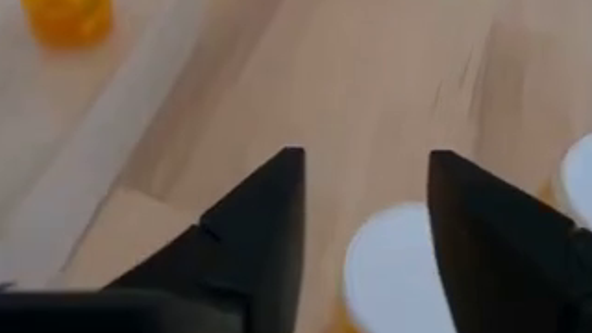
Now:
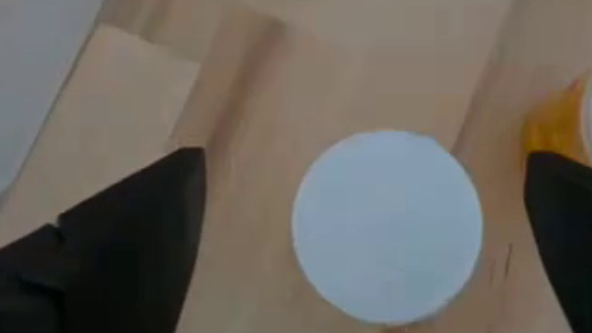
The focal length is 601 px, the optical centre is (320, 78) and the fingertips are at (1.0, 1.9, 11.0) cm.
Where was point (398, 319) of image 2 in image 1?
out of view
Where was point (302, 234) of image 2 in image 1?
[356, 292]
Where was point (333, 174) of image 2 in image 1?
[373, 244]
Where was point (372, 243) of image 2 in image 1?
[412, 296]
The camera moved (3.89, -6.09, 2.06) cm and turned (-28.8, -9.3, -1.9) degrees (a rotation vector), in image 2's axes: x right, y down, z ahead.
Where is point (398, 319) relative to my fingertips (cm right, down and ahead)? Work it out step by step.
Match in image 1: out of view, so can't triangulate
Depth ≈ 13.8 cm
Right of the camera = (x − centre x) × depth / focal length = (398 − 320) × 13.8 / 601 = 1.8 cm
Down from the camera = (y − centre y) × depth / focal length = (319 − 78) × 13.8 / 601 = 5.5 cm
Offset = (right, down, depth) − fingertips = (1.8, 5.5, 13.8) − (1.0, 1.9, 11.0) = (0.8, 3.6, 2.8) cm
If I closed now, would that point be between the fingertips? no
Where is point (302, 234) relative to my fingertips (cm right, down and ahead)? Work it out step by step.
Match in image 1: (356, 292)
Lens distortion: small
With the camera's turn undone = (356, 292) rotated by (28.8, 9.3, 1.9) degrees = (452, -16)
Shift in y = -16 − 234 = -250 px
Pixels from centre = -16 − 78 = -94 px
Depth = (focal length × move down − pixels from centre × move ahead) / shift = (601 × (-6.09) − (-94) × 2.06) / (-250) = (-3660.09 − (-193.64)) / (-250) = -3466.45 / (-250) = 13.9 cm
Right of the camera = (x − centre x) × depth / focal length = (302 − 320) × 13.9 / 601 = -0.4 cm
Down from the camera = (y − centre y) × depth / focal length = (234 − 78) × 13.9 / 601 = 3.6 cm
Offset = (right, down, depth) − fingertips = (-0.4, 3.6, 13.9) − (1.0, 1.9, 11.0) = (-1.4, 1.7, 2.9) cm
If I closed now, would that point be between the fingertips? no
